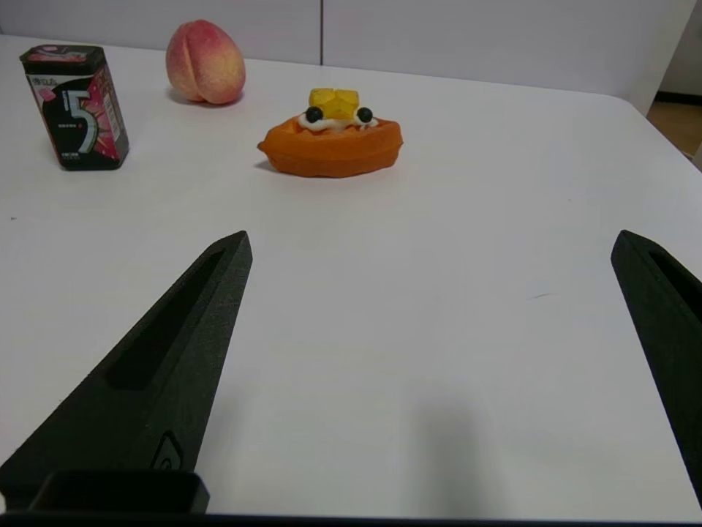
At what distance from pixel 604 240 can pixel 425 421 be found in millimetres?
217

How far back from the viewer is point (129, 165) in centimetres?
39.5

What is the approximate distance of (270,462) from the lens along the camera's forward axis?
199 millimetres

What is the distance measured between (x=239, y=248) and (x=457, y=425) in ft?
0.464

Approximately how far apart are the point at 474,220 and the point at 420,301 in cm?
10.4

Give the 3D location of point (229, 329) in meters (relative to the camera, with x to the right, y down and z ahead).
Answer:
(-0.029, 0.016, 0.118)

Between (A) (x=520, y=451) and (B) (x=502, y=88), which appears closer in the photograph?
(A) (x=520, y=451)

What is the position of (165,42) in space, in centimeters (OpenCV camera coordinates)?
(-23.7, -28.5, 63.4)

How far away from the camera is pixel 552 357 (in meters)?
0.247

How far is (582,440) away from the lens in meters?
0.208

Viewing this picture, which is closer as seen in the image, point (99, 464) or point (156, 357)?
point (99, 464)

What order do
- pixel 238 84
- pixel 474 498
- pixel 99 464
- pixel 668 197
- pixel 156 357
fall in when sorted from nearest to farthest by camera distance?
pixel 99 464 < pixel 156 357 < pixel 474 498 < pixel 668 197 < pixel 238 84

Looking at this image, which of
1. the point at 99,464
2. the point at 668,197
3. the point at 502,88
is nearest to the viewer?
the point at 99,464

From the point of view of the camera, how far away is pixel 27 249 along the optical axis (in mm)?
305

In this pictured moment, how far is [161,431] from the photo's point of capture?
0.263 ft

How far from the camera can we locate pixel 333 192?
1.229 feet

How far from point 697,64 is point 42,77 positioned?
322.4 cm

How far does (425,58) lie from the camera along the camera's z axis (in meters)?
0.612

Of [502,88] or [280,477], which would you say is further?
[502,88]

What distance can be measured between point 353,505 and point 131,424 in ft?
0.444

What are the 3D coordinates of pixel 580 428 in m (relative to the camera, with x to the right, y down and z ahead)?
(0.108, 0.077, 0.213)

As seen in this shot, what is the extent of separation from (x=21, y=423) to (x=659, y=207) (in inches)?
17.73

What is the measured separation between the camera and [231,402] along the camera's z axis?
8.69 inches
